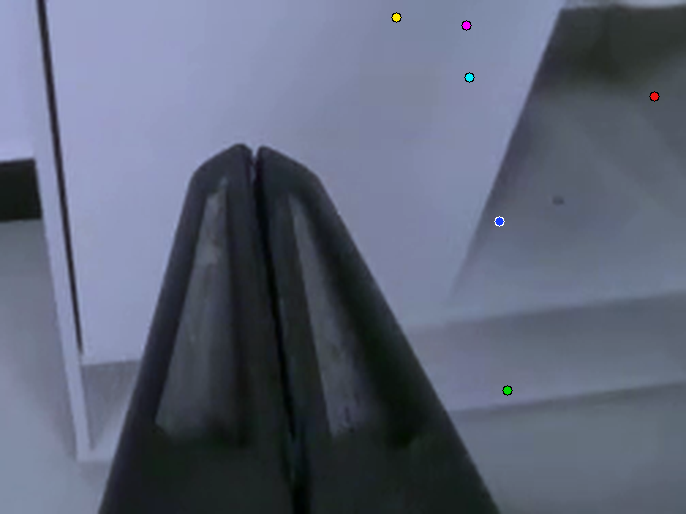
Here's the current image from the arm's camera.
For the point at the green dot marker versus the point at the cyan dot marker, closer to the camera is the point at the cyan dot marker.
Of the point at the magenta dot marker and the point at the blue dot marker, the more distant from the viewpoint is the point at the blue dot marker.
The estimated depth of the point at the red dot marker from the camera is 559 millimetres.
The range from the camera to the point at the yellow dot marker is 318 millimetres.
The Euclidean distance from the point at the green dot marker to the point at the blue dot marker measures 101 millimetres.
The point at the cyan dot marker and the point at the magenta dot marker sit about 25 millimetres from each other.
